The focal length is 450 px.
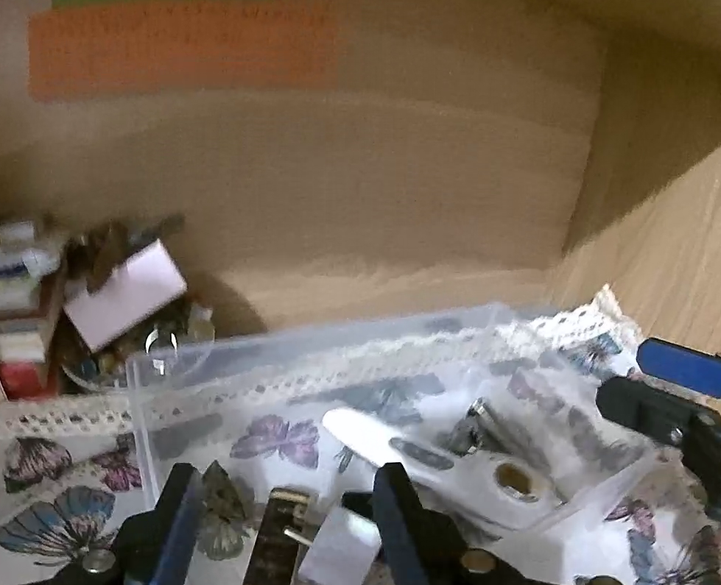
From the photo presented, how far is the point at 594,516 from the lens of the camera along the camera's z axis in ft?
0.77

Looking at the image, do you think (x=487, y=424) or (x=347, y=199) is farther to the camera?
(x=347, y=199)

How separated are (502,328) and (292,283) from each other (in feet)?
0.57

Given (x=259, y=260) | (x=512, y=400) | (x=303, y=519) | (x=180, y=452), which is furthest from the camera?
(x=259, y=260)

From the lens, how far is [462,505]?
227 mm

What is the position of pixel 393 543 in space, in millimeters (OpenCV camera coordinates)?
(9, 57, 92)

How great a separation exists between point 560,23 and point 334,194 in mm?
295

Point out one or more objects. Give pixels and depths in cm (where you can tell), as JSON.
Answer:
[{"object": "clear plastic box", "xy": [171, 393]}, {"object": "white cube plug", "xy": [342, 548], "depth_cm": 17.7}, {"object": "butterfly-print cloth", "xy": [53, 517], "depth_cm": 17.3}, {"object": "wooden shelf nook", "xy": [363, 179], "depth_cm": 36.0}, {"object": "metal clip", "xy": [473, 426], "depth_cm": 30.5}]

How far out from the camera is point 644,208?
0.40 metres

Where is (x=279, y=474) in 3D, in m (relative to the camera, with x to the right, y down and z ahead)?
(-0.046, 0.107, 0.248)

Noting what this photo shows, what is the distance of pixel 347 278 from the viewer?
0.40m

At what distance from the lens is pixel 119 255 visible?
23.3 centimetres

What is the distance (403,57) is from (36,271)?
29.5 centimetres

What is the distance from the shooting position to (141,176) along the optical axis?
11.03 inches

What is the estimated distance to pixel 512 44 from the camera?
1.155 feet

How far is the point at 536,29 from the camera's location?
35.3cm

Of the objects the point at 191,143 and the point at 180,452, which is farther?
the point at 191,143

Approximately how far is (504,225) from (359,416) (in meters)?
0.28
